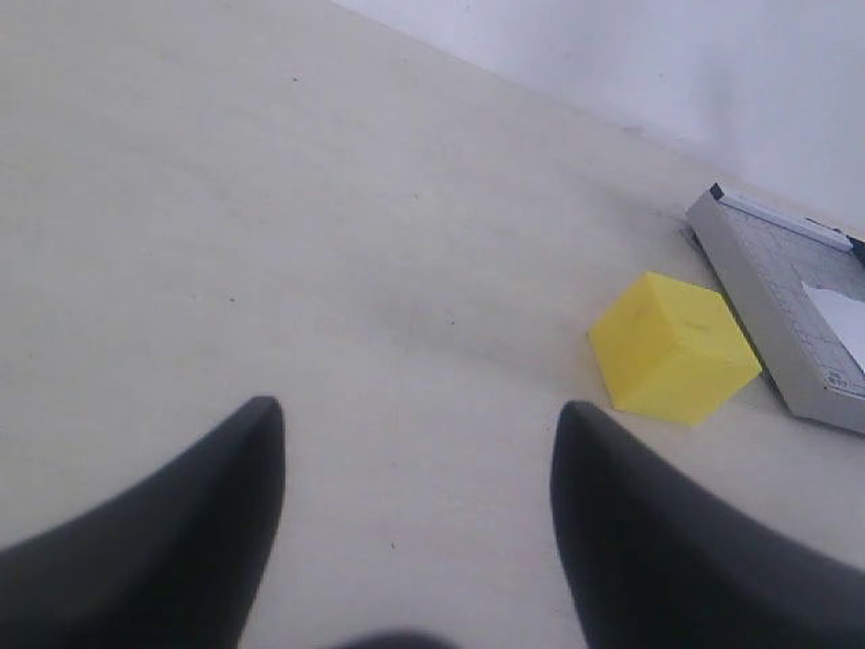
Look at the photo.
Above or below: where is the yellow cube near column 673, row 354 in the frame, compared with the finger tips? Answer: In the frame, the yellow cube near column 673, row 354 is above the finger tips.
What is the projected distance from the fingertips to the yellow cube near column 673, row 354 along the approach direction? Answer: Still 21.4 cm.
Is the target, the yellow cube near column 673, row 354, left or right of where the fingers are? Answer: Right, I think.
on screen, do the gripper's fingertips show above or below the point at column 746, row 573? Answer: In the picture, the gripper's fingertips are above the point at column 746, row 573.
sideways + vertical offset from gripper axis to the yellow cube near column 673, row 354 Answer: Shift 13.8 cm right and 8.4 cm down.
